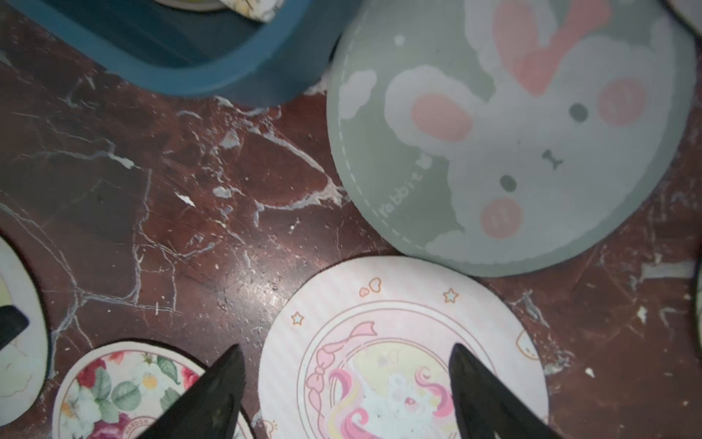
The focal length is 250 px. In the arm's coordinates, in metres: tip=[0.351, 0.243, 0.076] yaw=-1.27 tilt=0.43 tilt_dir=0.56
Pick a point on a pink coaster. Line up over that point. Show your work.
Pink coaster: at (398, 303)
Spot straight below the gripper: (357, 298)
Gap right in the image ~ 0.025 m
Gap up in the image ~ -0.003 m
Image right, in the arm's axes = (cos(yaw), sin(yaw)) = (cos(-1.27), sin(-1.27)) = (0.296, -0.955)
Image up, in the arm's axes = (-sin(yaw), cos(yaw)) = (0.955, 0.296)
Move = gap right * image right + gap up * image up = 0.025 * (0.296, -0.955) + (-0.003) * (0.955, 0.296) = (0.005, -0.025) m
New position = tip + move = (0.351, 0.243) + (0.005, -0.025) = (0.356, 0.218) m
Length of the move = sqrt(0.005**2 + (-0.025)**2) = 0.025 m
Lined up before moving (within 0.02 m)? 0.025 >= 0.02, so no
